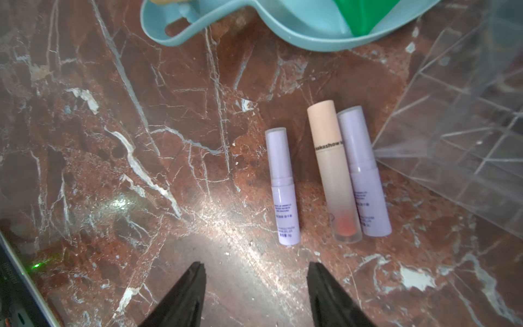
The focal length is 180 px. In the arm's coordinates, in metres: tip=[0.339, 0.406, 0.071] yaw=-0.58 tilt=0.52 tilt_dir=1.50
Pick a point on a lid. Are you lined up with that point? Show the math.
Lid: pixel (322, 118)
Going straight down, the gripper lands at: (275, 228)
Offset right in the image ≈ 0.035 m
Offset up in the image ≈ 0.080 m
Image right, in the arm's axes = (cos(yaw), sin(yaw)) = (cos(-0.58), sin(-0.58)) = (0.836, -0.548)
Image up, in the arm's axes = (-sin(yaw), cos(yaw)) = (0.548, 0.836)
Move = offset right * image right + offset up * image up = 0.035 * (0.836, -0.548) + 0.080 * (0.548, 0.836) = (0.073, 0.048) m
New position = tip + move = (0.339, 0.406) + (0.073, 0.048) = (0.412, 0.454) m
Length of the move = sqrt(0.073^2 + 0.048^2) = 0.087 m
Lined up (within 0.02 m)? 0.087 >= 0.02, so no
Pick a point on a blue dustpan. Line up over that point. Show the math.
Blue dustpan: pixel (309, 23)
Going straight down, the gripper lands at: (275, 228)
Offset right in the image ≈ 0.025 m
Offset up in the image ≈ 0.149 m
Image right, in the arm's axes = (cos(yaw), sin(yaw)) = (cos(-0.58), sin(-0.58)) = (0.836, -0.548)
Image up, in the arm's axes = (-sin(yaw), cos(yaw)) = (0.548, 0.836)
Move = offset right * image right + offset up * image up = 0.025 * (0.836, -0.548) + 0.149 * (0.548, 0.836) = (0.103, 0.111) m
New position = tip + move = (0.339, 0.406) + (0.103, 0.111) = (0.442, 0.517) m
Length of the move = sqrt(0.103^2 + 0.111^2) = 0.151 m
Lined up before moving (within 0.02 m)? 0.151 >= 0.02, so no
